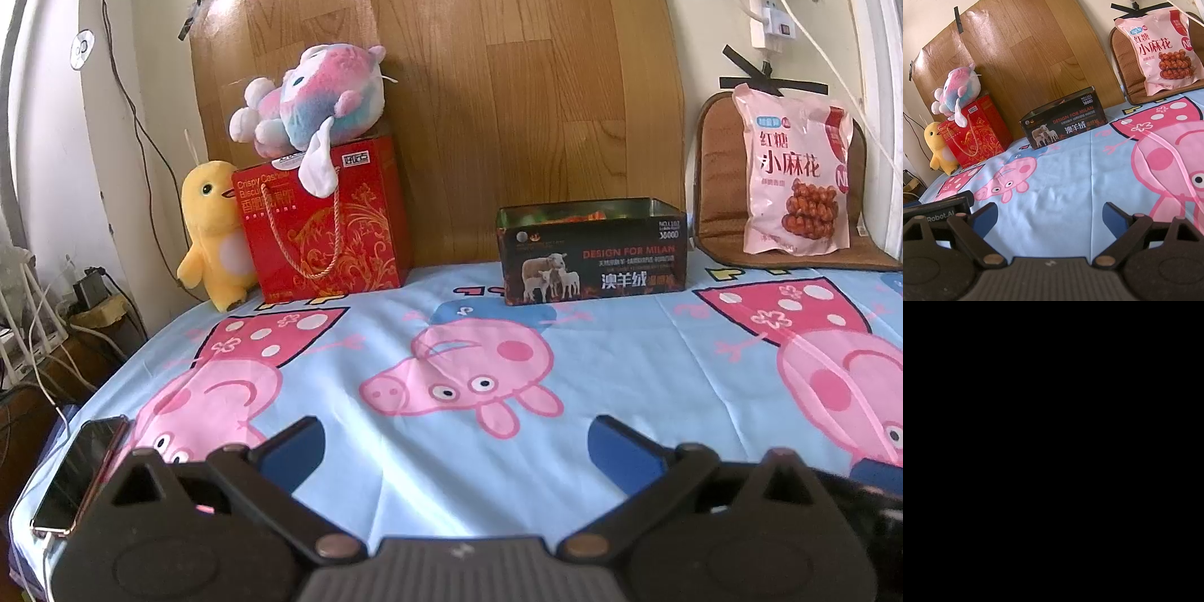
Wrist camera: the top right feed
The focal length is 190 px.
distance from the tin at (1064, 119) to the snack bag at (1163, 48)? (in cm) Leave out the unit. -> 32.9
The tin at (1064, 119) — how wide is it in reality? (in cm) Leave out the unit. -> 19.6
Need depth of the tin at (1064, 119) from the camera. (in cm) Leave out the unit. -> 42.8
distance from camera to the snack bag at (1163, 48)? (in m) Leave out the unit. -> 0.354
